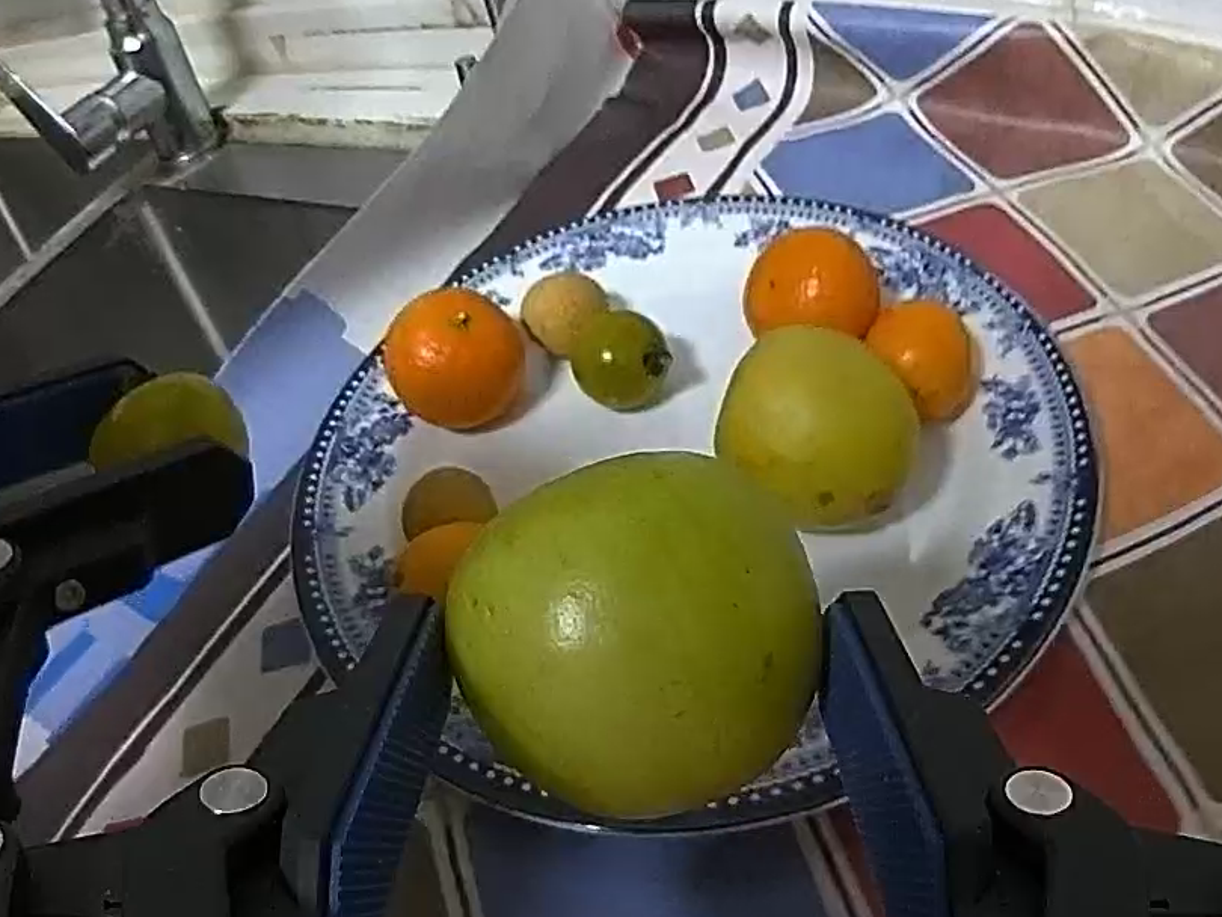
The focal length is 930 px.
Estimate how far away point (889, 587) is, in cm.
21.3
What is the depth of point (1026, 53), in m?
0.336
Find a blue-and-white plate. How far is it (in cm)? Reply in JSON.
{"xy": [976, 560], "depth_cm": 20.9}
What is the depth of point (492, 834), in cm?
18.8
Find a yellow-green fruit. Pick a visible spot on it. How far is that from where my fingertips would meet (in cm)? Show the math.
Where the fingertips would meet: pixel (641, 619), depth ~ 12.9 cm
Yellow-green fruit: pixel (632, 628), depth ~ 10.5 cm
Forward = object depth - fingertip depth = 10.5 - 12.9 = -2.4 cm
Right of the fingertips ~ -0.1 cm
Down from the fingertips ~ -0.6 cm
Straight-line distance = sqrt(forward**2 + right**2 + down**2) = sqrt((-2.4)**2 + (-0.1)**2 + (-0.6)**2) = 2.5 cm
